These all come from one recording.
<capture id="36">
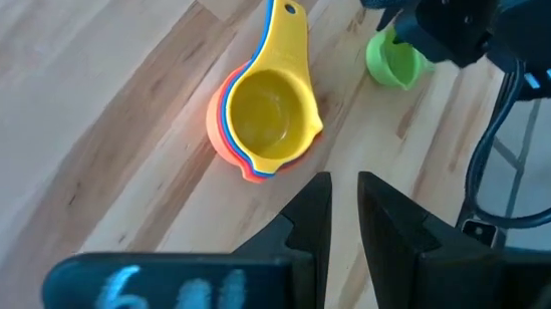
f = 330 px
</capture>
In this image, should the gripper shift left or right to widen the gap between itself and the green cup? left
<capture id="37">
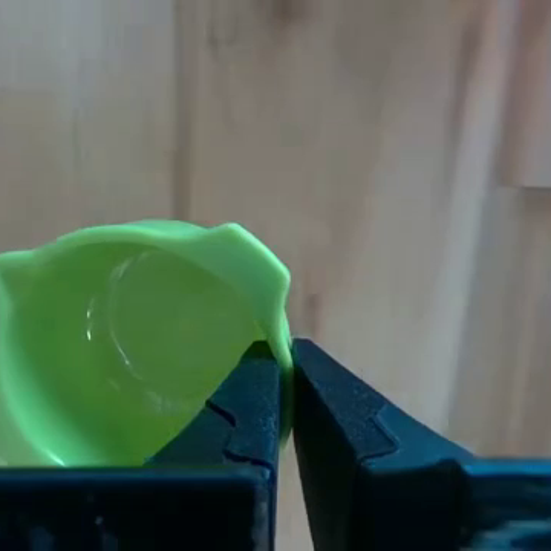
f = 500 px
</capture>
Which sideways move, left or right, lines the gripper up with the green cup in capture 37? left
